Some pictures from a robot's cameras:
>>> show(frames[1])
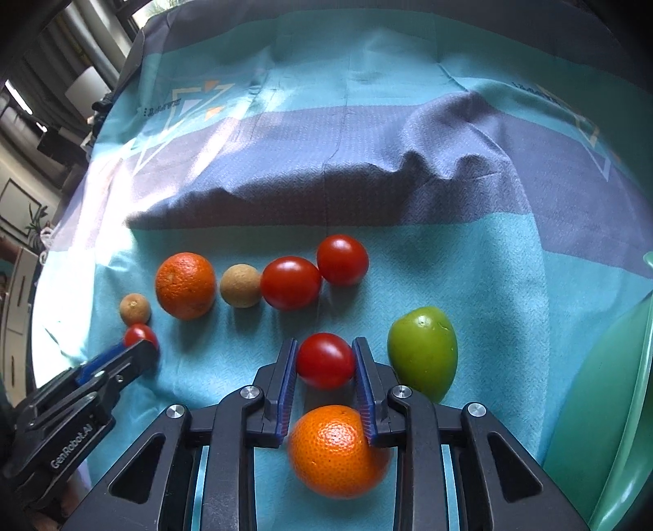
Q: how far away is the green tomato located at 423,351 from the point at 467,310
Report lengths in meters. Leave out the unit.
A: 0.038
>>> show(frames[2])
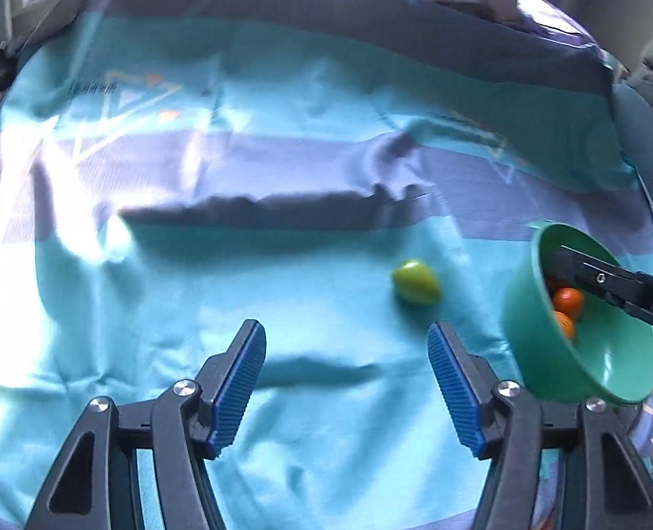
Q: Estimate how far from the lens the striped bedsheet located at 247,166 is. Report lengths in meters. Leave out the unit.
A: 0.299
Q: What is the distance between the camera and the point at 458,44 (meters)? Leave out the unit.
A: 0.459
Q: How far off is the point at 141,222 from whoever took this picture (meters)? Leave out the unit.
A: 0.216
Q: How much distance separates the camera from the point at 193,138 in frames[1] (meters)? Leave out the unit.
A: 0.232
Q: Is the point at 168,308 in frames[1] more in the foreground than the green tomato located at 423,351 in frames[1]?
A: Nope.
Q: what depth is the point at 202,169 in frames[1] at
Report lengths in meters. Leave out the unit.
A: 0.186
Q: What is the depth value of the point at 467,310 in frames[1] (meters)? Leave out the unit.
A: 0.112
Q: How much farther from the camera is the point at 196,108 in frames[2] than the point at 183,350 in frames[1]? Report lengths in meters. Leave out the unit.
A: 0.197
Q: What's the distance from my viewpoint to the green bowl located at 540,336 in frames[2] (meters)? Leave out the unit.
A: 0.191
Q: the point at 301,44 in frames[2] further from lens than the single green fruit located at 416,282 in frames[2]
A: Yep.
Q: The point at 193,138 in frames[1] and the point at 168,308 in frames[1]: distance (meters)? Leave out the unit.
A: 0.219
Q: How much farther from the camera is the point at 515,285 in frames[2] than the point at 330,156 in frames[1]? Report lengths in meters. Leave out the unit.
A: 0.093
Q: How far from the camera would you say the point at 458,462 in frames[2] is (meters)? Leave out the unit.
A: 0.171
